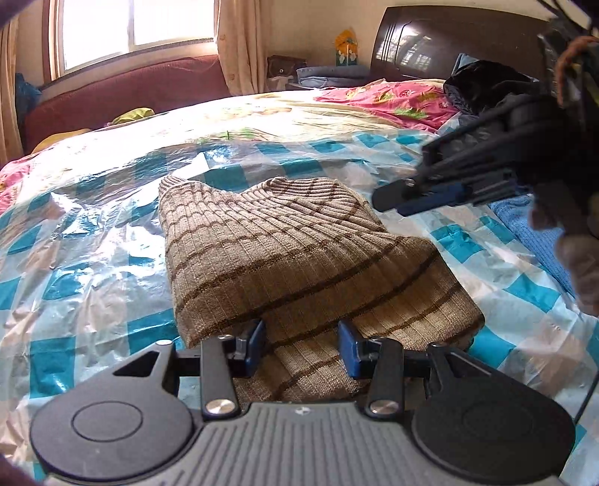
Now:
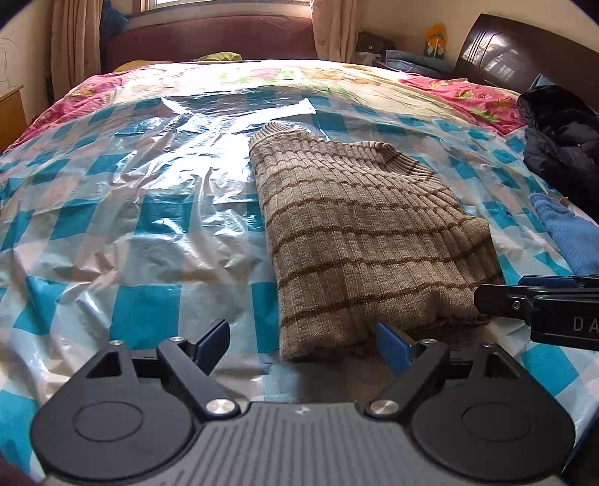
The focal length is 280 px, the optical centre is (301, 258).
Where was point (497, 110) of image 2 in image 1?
[423, 104]
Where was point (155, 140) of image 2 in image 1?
[41, 256]
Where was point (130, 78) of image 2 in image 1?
[37, 163]
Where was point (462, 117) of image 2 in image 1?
[386, 123]
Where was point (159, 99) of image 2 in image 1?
[49, 194]
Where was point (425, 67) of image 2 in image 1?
[339, 78]
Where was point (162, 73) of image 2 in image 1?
[67, 151]
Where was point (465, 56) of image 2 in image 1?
[379, 56]
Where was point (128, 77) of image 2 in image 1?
[36, 161]
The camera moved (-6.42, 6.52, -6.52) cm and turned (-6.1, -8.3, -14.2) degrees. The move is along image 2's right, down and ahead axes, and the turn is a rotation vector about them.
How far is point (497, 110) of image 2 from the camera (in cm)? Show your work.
Same point in image 1: (423, 104)
Lens distortion: too large to triangulate
Depth: about 66.2 cm
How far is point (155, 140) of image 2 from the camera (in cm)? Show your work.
Same point in image 1: (41, 256)
Lens distortion: too large to triangulate
Depth: about 34.2 cm
